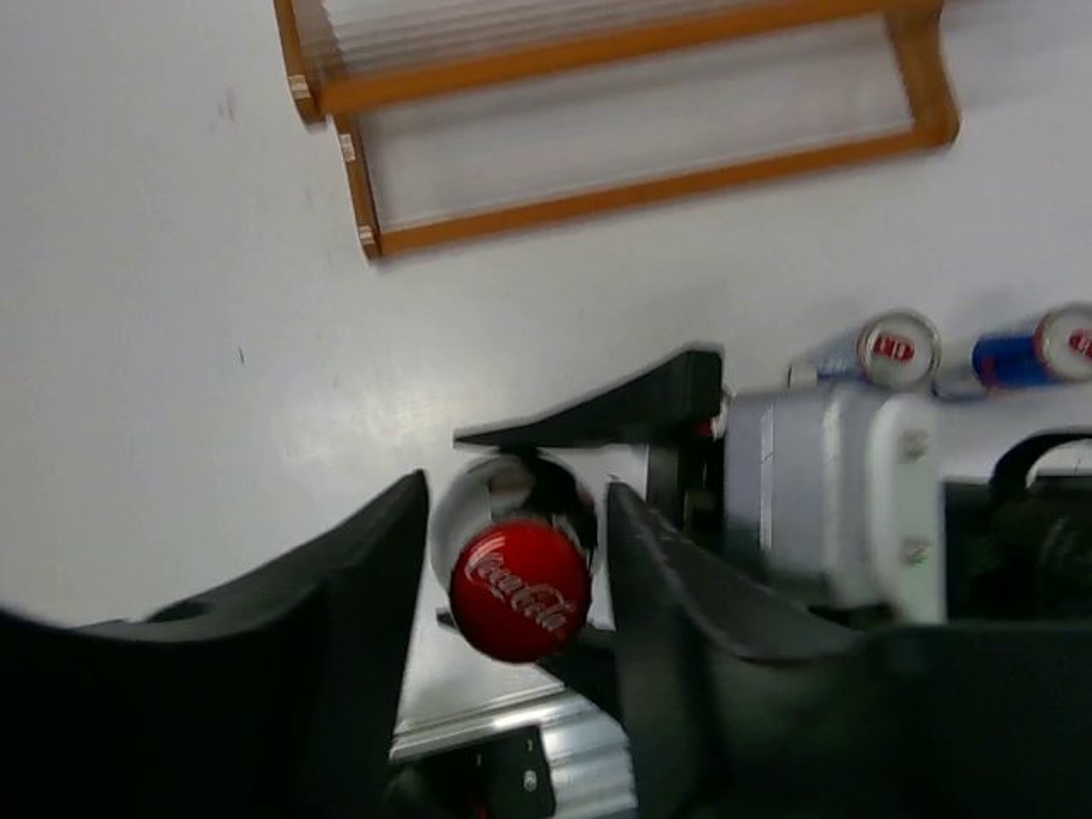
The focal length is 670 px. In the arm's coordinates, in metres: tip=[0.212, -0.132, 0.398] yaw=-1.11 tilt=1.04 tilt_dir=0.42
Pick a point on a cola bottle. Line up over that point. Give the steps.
Cola bottle: pixel (514, 533)
Where the gripper would land: (513, 499)
Offset right in the image ≈ 0.000 m
Offset up in the image ≈ -0.008 m
Image right, in the arm's axes = (cos(yaw), sin(yaw)) = (cos(-1.11), sin(-1.11)) = (0.445, -0.896)
Image up, in the arm's axes = (-sin(yaw), cos(yaw)) = (0.896, 0.445)
Move = offset right × image right + offset up × image up = 0.000 × (0.445, -0.896) + (-0.008) × (0.896, 0.445) = (-0.007, -0.004) m
New position = tip + move = (0.212, -0.132) + (-0.007, -0.004) = (0.205, -0.136) m
Length of the move = √((-0.007)² + (-0.004)²) = 0.008 m
Already lined up (within 0.02 m)? 0.008 < 0.02, so yes
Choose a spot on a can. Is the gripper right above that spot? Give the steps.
Can: pixel (1045, 350)
Where the gripper would land: (513, 499)
Offset right in the image ≈ 0.339 m
Offset up in the image ≈ 0.104 m
Image right, in the arm's axes = (cos(yaw), sin(yaw)) = (cos(-1.11), sin(-1.11)) = (0.445, -0.896)
Image up, in the arm's axes = (-sin(yaw), cos(yaw)) = (0.896, 0.445)
Move = offset right × image right + offset up × image up = 0.339 × (0.445, -0.896) + 0.104 × (0.896, 0.445) = (0.244, -0.257) m
New position = tip + move = (0.212, -0.132) + (0.244, -0.257) = (0.456, -0.389) m
Length of the move = √(0.244² + (-0.257)²) = 0.354 m
Lined up (within 0.02 m)? 0.354 ≥ 0.02, so no
